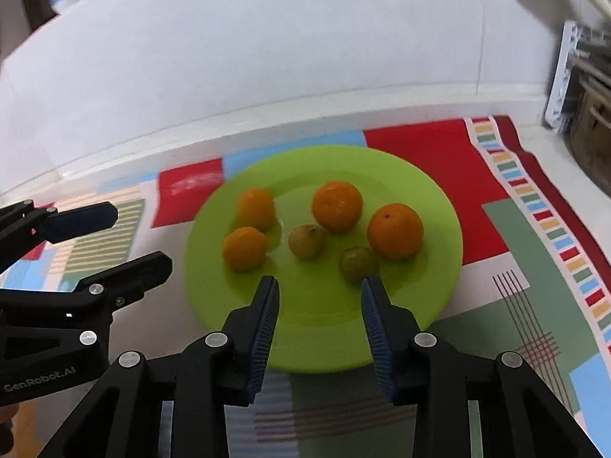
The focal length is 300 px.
Prompt: Could you estimate how far the green fruit at [359, 262] is from the camera, in cm?
Response: 18.8

Prompt: Ignore everything else; how wide is the yellow fruit at [244, 249], in cm?
Response: 3.2

Prompt: What's the distance from my viewpoint to the patterned cloth, in cm?
Response: 17.4

Prompt: Can you tell how far the green plate is from the camera, in cm?
Response: 17.2

